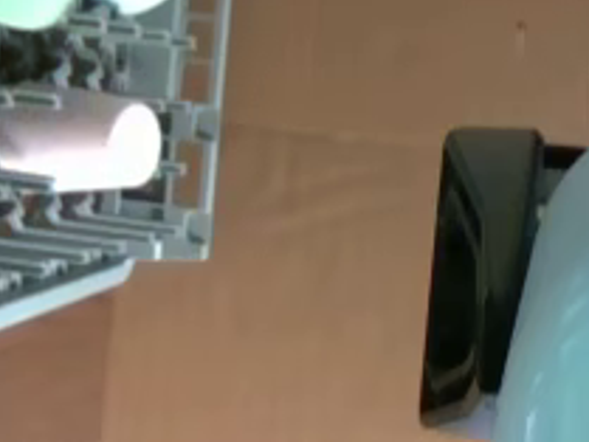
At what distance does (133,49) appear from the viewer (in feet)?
2.684

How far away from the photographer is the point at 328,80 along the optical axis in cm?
85.8

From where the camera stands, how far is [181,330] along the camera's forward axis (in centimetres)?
91.9

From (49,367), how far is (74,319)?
0.169ft

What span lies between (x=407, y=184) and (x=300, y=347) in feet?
0.618

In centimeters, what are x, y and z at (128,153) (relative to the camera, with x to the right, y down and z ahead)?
(-10.6, -4.5, 63.9)

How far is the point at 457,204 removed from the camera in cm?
17.3

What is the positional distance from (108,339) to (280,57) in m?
0.322

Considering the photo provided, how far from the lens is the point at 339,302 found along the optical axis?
87.7cm

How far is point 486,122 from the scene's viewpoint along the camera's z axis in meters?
0.823

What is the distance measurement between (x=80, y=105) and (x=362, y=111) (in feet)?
0.980

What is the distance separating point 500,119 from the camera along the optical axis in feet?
2.690

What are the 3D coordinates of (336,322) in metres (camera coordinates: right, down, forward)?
(0.043, 0.096, 0.880)

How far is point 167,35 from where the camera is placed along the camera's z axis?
32.33 inches

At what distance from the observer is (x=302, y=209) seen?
2.877 ft

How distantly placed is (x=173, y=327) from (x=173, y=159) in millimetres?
173

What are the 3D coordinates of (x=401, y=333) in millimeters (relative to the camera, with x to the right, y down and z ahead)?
(103, 106, 862)
